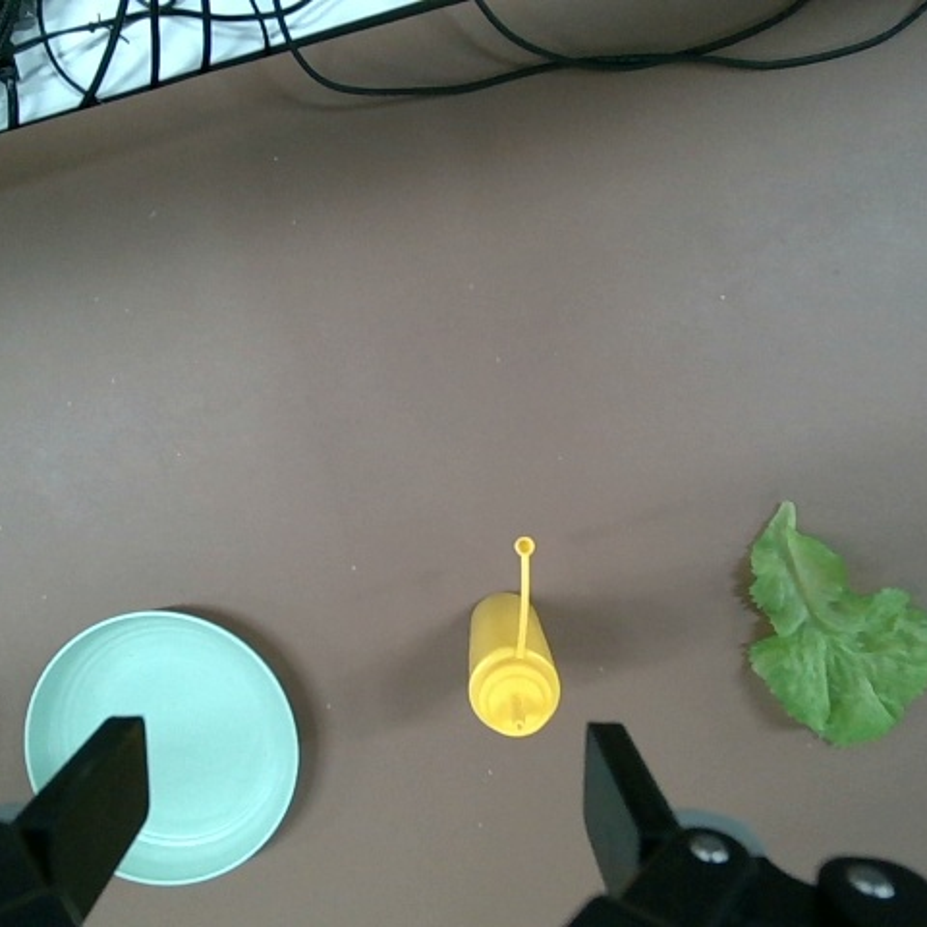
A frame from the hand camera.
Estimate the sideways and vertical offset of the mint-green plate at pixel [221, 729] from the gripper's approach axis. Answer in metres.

Left by 0.133 m, then down by 0.175 m

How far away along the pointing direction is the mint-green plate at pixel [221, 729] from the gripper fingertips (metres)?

~0.364 m

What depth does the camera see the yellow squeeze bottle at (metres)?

~0.384 m

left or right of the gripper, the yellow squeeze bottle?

Right

